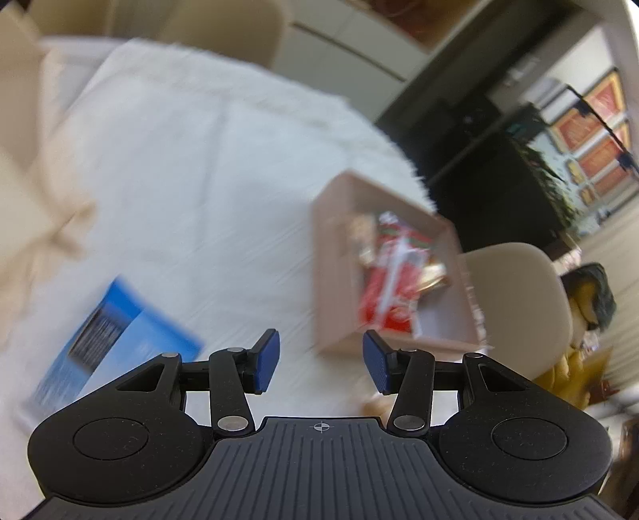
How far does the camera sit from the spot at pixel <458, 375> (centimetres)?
~9 cm
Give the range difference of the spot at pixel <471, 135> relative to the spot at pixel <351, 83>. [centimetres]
~78 cm
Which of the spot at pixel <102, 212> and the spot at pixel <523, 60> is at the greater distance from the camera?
the spot at pixel <523, 60>
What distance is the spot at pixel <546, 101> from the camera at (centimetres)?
~164 cm
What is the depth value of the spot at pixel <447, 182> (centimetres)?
~233 cm
